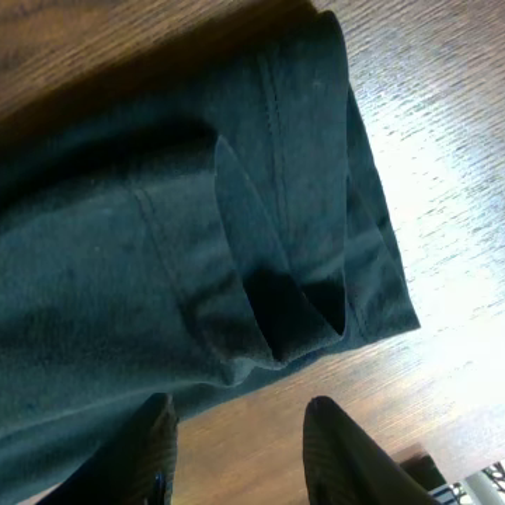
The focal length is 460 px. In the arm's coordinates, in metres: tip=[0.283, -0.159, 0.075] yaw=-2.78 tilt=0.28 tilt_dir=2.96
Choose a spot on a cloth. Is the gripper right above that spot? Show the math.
Cloth: at (163, 258)
Spot straight below the gripper: (187, 241)
Offset right in the picture ≈ -0.009 m
Offset up in the picture ≈ -0.006 m
Picture right, in the arm's axes = (cos(yaw), sin(yaw)) = (cos(-2.78), sin(-2.78)) = (-0.935, -0.354)
Picture up, in the arm's axes = (-sin(yaw), cos(yaw)) = (0.354, -0.935)
Move = offset right × picture right + offset up × picture up = -0.009 × (-0.935, -0.354) + (-0.006) × (0.354, -0.935) = (0.006, 0.009) m
New position = tip + move = (0.283, -0.159) + (0.006, 0.009) = (0.289, -0.150) m
Distance to move = √(0.006² + 0.009²) = 0.011 m
Lined up (within 0.02 m)? 0.011 < 0.02, so yes
